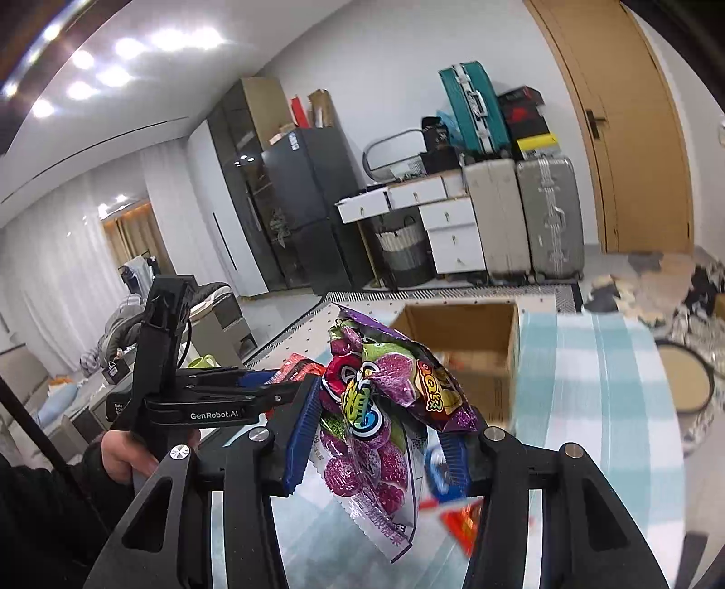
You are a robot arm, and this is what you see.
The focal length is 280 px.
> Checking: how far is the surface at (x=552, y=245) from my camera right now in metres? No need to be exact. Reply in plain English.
The distance from the camera to the surface at (x=552, y=245) is 1.4 m.
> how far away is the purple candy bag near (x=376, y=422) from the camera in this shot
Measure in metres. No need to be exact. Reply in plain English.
Looking through the camera, the purple candy bag near (x=376, y=422) is about 0.1 m away.
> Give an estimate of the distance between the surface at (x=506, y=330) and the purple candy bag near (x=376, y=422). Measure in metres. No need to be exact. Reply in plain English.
The surface at (x=506, y=330) and the purple candy bag near (x=376, y=422) sit about 0.4 m from each other.
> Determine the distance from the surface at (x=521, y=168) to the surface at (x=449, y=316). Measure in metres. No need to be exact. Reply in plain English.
The real-world distance between the surface at (x=521, y=168) and the surface at (x=449, y=316) is approximately 1.4 m.
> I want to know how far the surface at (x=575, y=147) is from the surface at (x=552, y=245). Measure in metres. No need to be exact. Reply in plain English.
The direct distance between the surface at (x=575, y=147) and the surface at (x=552, y=245) works out to 0.9 m.
